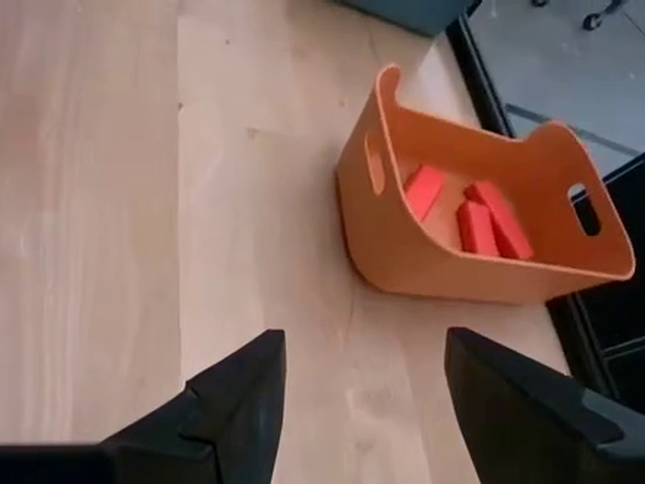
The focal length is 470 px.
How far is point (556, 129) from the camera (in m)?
0.376
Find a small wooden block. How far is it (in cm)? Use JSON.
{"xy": [475, 226], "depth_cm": 37.3}
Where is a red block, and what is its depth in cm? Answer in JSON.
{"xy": [515, 247], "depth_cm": 38.7}
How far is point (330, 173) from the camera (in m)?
0.348
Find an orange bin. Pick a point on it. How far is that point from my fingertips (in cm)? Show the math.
Where the fingertips would meet: at (367, 346), depth ≈ 10.9 cm
Orange bin: at (411, 258), depth ≈ 26.7 cm
Forward = object depth - fingertip depth = 26.7 - 10.9 = 15.8 cm
Right of the fingertips ≈ 4.0 cm
Down from the fingertips ≈ -2.3 cm
Total distance = √(forward² + right² + down²) = √(15.8² + 4.0² + (-2.3)²) = 16.5 cm
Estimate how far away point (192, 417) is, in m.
0.064
